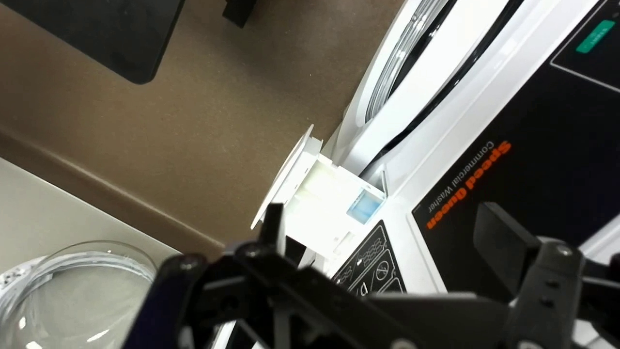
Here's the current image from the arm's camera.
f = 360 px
Depth order question: does the point at (382, 198) come after the point at (211, 21) going away from the camera?
=> No.
Is the drawer set back farther from the camera than the point at (45, 173)?
=> No.
So how far away from us is the point at (357, 25) in this picture? (Unit: millimetres) Reply in plain English.
=> The photo places the point at (357, 25) at a depth of 1078mm.
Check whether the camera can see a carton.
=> No.
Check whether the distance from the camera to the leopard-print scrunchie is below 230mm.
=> This photo doesn't show any leopard-print scrunchie.
